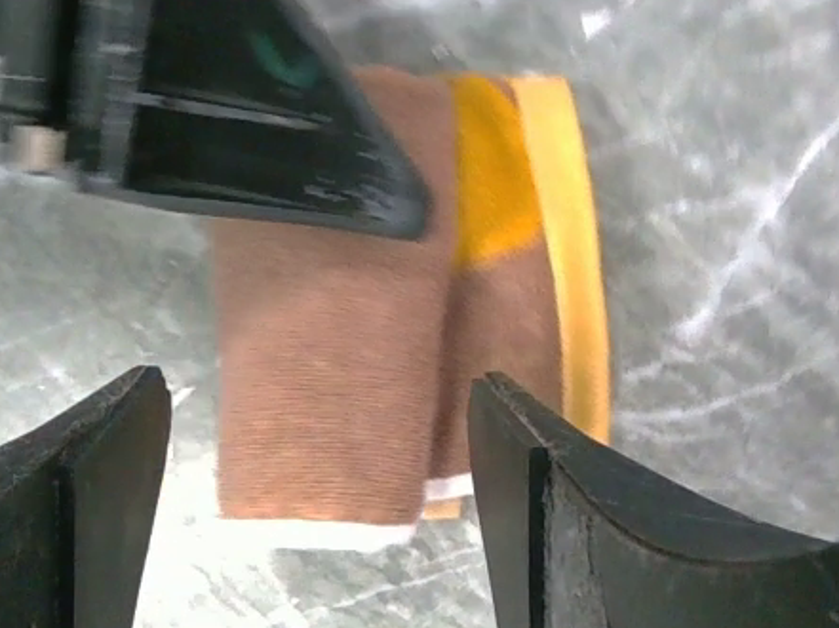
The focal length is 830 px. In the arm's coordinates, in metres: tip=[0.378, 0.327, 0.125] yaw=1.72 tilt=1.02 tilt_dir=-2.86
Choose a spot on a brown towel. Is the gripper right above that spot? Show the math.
Brown towel: pixel (370, 320)
Going straight down, the gripper lands at: (383, 392)
Error right in the picture ≈ -0.003 m
Error up in the picture ≈ 0.019 m
Picture right, in the arm's axes = (cos(yaw), sin(yaw)) = (cos(1.72), sin(1.72)) = (-0.149, 0.989)
Picture up, in the arm's axes = (-sin(yaw), cos(yaw)) = (-0.989, -0.149)
Move = error right × picture right + error up × picture up = -0.003 × (-0.149, 0.989) + 0.019 × (-0.989, -0.149) = (-0.018, -0.006) m
New position = tip + move = (0.378, 0.327) + (-0.018, -0.006) = (0.360, 0.321) m
Distance to move = √((-0.018)² + (-0.006)²) = 0.019 m
Lined up (within 0.02 m)? 0.019 < 0.02, so yes
